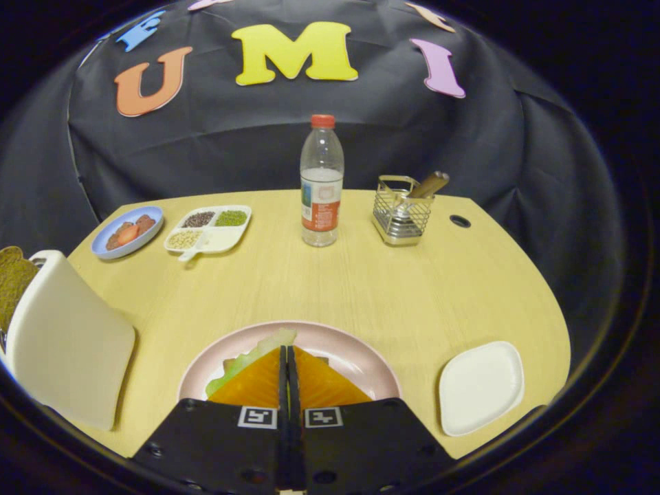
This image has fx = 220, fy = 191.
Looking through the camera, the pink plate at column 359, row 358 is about 18.9 cm away.
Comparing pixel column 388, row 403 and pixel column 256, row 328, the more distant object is pixel column 256, row 328.
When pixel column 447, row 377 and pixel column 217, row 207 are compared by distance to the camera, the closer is pixel column 447, row 377.
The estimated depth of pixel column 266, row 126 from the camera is 54.4 cm.
